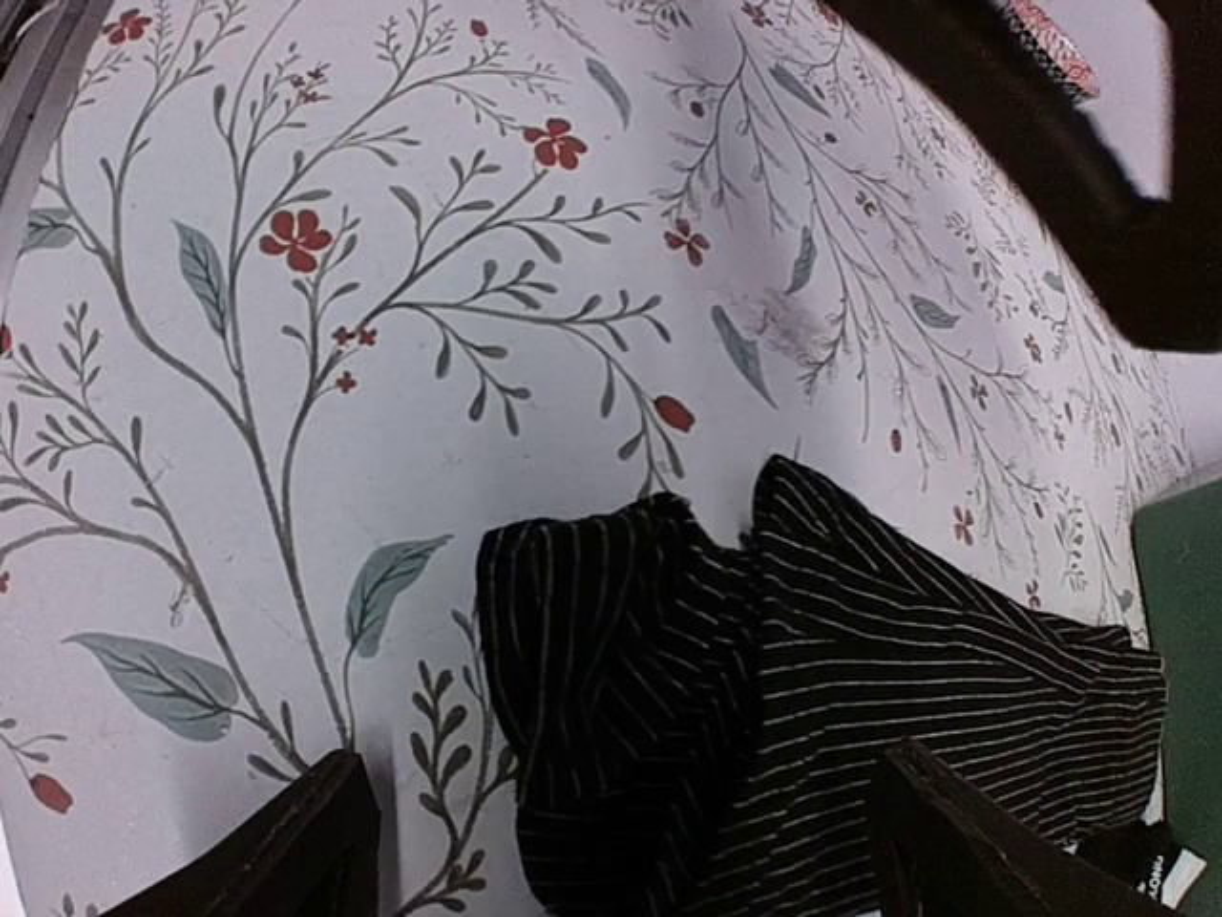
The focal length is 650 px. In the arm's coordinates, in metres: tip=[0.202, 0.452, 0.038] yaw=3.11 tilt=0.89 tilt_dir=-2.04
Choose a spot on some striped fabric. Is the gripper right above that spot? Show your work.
Striped fabric: pixel (676, 673)
Going straight down, the gripper lands at: (593, 777)
Offset right in the picture ≈ 0.018 m
Offset up in the picture ≈ 0.019 m
Picture right, in the arm's axes = (cos(yaw), sin(yaw)) = (cos(3.11), sin(3.11)) = (-1.000, 0.032)
Picture up, in the arm's axes = (-sin(yaw), cos(yaw)) = (-0.032, -1.000)
Move = offset right · picture right + offset up · picture up = 0.018 · (-1.000, 0.032) + 0.019 · (-0.032, -1.000) = (-0.019, -0.018) m
Target = tip + move = (0.202, 0.452) + (-0.019, -0.018) = (0.183, 0.434) m
Length of the move = √((-0.019)² + (-0.018)²) = 0.026 m
Lined up (within 0.02 m)? 0.026 ≥ 0.02, so no
